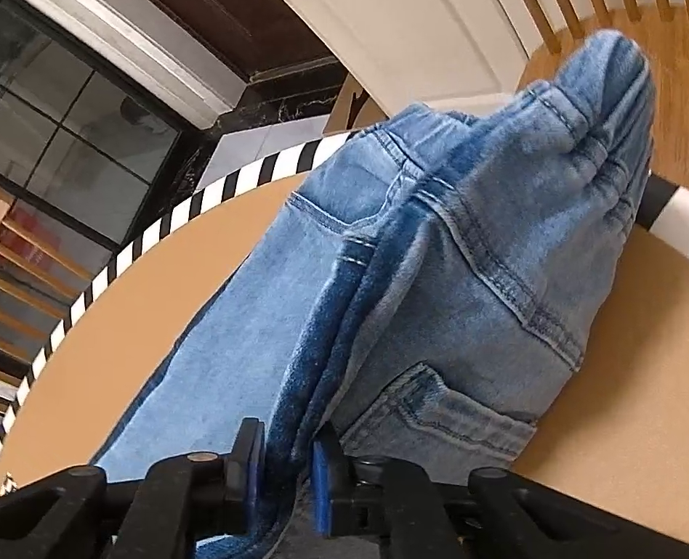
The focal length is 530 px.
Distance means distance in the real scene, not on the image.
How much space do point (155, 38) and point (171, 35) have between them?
0.068m

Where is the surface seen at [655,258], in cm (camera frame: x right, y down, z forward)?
(15.6, -1.2, 23.8)

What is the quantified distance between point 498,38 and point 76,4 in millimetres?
1572

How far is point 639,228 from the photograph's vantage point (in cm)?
25.0

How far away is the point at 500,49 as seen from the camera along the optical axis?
39.56 inches

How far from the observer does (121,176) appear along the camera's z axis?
6.875 feet

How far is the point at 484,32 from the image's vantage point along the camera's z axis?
979 millimetres

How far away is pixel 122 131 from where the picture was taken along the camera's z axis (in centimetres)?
206.4

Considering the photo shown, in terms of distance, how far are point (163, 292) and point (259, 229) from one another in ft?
0.376

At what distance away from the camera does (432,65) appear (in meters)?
1.127

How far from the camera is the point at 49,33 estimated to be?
5.729 feet

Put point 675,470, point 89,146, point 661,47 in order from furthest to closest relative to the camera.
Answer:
point 89,146, point 661,47, point 675,470

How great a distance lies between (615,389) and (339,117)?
1418mm

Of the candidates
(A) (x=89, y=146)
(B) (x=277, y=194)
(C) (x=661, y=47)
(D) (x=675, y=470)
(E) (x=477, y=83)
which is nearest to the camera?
(D) (x=675, y=470)

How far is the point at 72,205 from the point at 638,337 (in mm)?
2138

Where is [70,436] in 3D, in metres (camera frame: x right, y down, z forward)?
(-0.269, 0.154, 0.471)

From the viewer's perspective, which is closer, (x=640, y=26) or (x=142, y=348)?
(x=142, y=348)

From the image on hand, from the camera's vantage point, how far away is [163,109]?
2.142 meters

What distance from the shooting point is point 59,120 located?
73.03 inches

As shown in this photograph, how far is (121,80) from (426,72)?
1409 mm

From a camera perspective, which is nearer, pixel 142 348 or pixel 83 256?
pixel 142 348

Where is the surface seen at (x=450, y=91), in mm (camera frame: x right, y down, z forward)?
(252, -436, 1193)
